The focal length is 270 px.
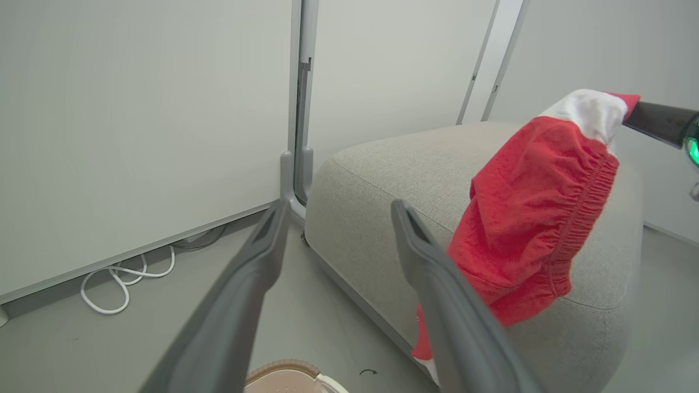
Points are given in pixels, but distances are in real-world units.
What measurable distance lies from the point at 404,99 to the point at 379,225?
2.538ft

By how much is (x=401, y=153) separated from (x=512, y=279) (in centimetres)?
37.7

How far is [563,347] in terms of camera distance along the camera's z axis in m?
0.286

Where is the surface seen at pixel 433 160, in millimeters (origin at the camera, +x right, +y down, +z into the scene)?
(166, -53, 528)

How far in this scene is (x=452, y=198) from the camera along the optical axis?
421mm

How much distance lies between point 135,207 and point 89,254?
132mm

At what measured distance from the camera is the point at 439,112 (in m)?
1.315

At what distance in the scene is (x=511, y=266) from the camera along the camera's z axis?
0.686 ft

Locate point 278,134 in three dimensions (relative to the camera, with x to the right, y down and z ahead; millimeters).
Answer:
(-198, -149, 748)

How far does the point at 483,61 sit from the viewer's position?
4.292 ft

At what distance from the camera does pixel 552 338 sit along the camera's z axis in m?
0.291

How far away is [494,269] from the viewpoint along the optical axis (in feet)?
0.723

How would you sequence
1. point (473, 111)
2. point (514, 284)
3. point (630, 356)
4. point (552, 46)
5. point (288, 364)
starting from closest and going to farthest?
point (514, 284) < point (288, 364) < point (630, 356) < point (552, 46) < point (473, 111)

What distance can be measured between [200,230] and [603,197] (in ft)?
2.567

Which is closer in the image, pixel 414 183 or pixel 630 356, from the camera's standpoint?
pixel 414 183

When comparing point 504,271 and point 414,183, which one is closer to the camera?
point 504,271

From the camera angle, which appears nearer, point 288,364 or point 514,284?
point 514,284

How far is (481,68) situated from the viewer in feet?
4.348

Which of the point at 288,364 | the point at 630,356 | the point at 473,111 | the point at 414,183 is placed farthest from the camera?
the point at 473,111

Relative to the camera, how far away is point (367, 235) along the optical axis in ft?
1.539

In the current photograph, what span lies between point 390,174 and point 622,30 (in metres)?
1.188

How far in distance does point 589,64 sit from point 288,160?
1.246 m

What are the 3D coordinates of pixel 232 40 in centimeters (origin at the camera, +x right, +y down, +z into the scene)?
(-25.0, -31.4, 56.2)
